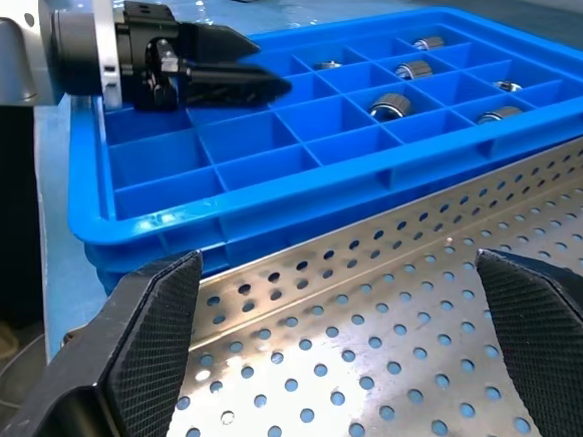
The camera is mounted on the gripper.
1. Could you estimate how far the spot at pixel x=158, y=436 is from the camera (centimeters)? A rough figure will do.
7 centimeters
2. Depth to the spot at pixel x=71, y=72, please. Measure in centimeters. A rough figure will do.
23 centimeters
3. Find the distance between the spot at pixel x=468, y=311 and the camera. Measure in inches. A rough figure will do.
8 inches
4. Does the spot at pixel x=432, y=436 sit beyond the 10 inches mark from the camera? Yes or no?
no
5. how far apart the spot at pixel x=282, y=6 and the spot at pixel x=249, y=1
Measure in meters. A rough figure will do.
0.08 meters
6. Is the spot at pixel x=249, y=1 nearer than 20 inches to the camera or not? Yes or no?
no
